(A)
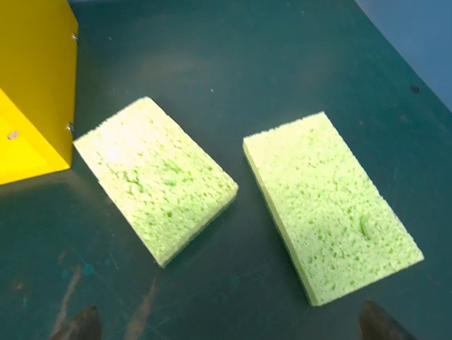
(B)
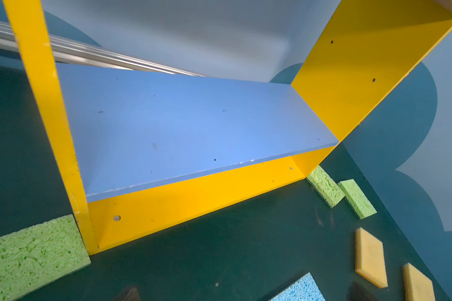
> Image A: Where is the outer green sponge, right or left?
right
